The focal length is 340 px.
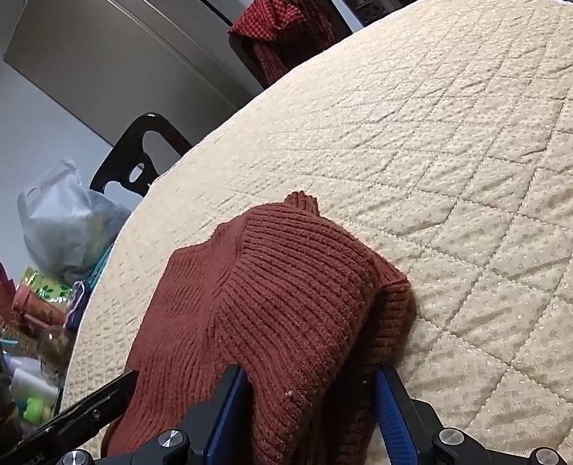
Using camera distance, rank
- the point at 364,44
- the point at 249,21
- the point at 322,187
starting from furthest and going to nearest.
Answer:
1. the point at 249,21
2. the point at 364,44
3. the point at 322,187

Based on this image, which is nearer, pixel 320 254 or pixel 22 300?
pixel 320 254

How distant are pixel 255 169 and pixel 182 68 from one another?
959 mm

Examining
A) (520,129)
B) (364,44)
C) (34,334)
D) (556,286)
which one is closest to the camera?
(556,286)

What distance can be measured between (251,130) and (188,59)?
31.43 inches

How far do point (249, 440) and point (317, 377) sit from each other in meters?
0.033

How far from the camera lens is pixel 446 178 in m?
0.158

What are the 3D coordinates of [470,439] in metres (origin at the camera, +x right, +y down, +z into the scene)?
(0.047, 0.051, 0.064)

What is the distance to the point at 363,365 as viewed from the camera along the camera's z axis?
0.115 meters

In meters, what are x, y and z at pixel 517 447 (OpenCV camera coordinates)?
(0.068, 0.060, 0.065)

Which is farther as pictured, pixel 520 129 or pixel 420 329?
pixel 520 129

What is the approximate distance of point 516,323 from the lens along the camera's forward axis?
0.091 metres

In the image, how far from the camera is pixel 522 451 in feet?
0.208

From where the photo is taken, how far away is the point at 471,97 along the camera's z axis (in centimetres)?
18.4

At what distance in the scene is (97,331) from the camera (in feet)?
1.544

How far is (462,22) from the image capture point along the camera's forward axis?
0.271 metres

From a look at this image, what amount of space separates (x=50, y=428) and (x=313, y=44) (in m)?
1.084

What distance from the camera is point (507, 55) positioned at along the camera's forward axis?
0.187 metres

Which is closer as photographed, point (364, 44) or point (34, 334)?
point (364, 44)

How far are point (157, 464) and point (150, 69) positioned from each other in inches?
51.52

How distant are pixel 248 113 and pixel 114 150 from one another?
57.5 centimetres

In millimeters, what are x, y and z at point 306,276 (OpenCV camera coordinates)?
(8, 17, 132)

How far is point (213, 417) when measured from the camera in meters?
0.083
